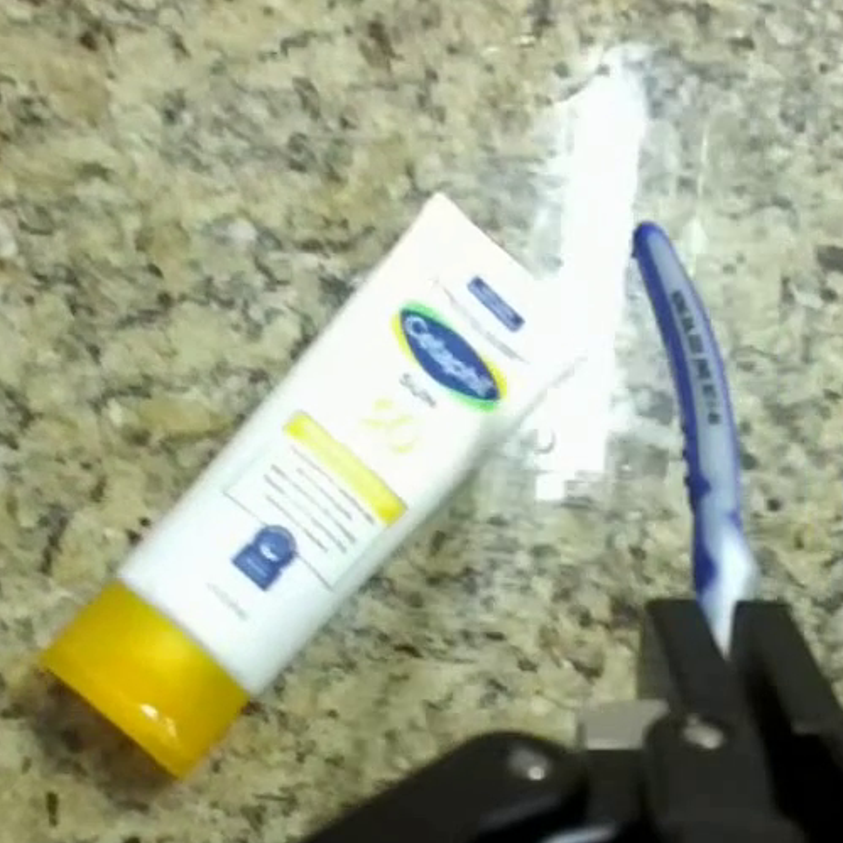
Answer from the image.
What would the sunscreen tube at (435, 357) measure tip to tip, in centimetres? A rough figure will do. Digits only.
16
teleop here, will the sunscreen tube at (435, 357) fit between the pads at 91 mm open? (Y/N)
Y.
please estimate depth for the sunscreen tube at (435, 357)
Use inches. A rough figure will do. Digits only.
13
